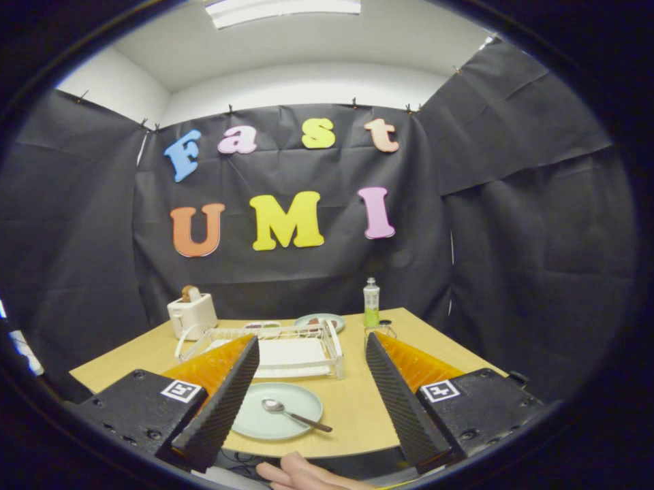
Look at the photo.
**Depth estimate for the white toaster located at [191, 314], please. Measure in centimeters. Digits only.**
61.7

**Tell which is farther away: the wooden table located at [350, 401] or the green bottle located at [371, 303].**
green bottle

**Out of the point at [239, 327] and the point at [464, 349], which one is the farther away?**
point at [239, 327]

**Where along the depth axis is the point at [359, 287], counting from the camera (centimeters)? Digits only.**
108.9

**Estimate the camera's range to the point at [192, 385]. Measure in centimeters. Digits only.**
5.7

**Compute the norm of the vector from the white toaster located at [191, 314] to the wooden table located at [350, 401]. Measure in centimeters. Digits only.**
60.0

